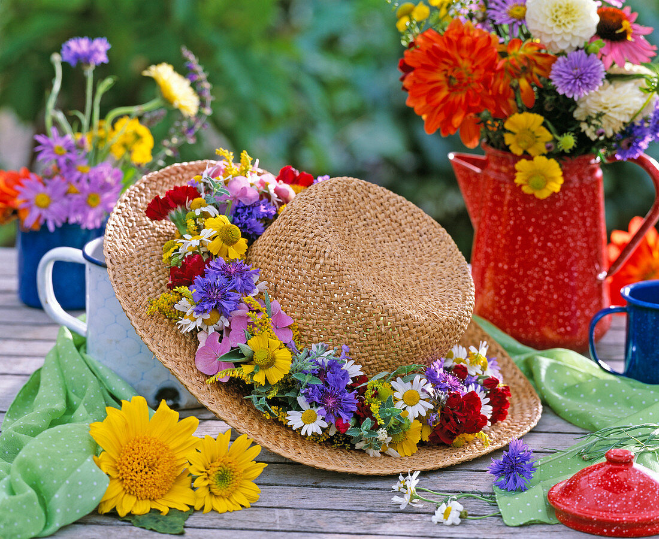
7.6 inches of clearance, enough for the orange dahlia at <455, 80>? Yes or no?
yes
How long is the straw hat in actual size?
14.4 inches
Looking at this photo, what's the depth of the orange dahlia at <455, 80>?
37.0 inches
